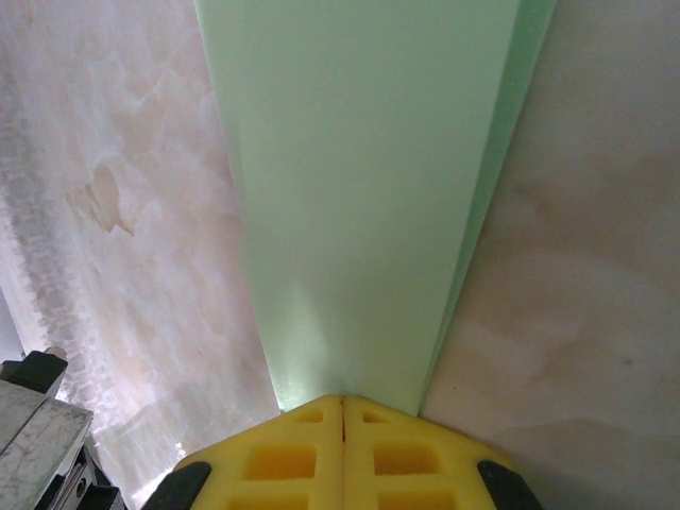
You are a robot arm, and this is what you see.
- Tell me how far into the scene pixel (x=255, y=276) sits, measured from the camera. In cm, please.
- It's roughly 10.3 cm from the lens.
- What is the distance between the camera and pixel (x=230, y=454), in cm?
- Roughly 6.6 cm.
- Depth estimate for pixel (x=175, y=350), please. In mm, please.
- Roughly 159 mm from the viewpoint.
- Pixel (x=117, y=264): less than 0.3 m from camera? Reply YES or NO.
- YES
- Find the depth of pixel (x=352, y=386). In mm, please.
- Roughly 90 mm.
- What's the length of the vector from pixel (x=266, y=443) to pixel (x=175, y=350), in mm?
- They're about 102 mm apart.
